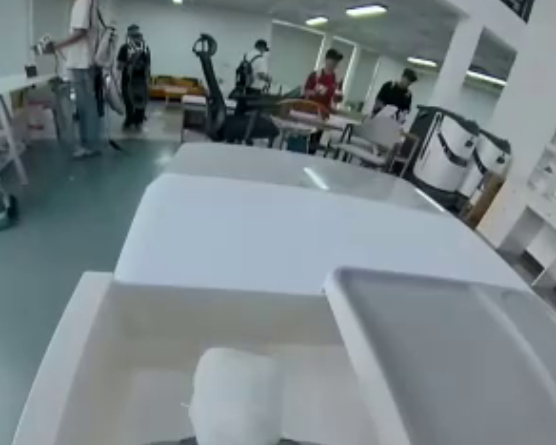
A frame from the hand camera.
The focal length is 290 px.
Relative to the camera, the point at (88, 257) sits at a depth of 1.4 m.
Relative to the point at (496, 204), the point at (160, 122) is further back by 1.1 m.
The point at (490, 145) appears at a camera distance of 3.1 m.
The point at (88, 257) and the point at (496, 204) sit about 3.9 m from each other.
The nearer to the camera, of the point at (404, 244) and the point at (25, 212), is the point at (404, 244).
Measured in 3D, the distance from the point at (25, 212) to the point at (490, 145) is 4.5 m.
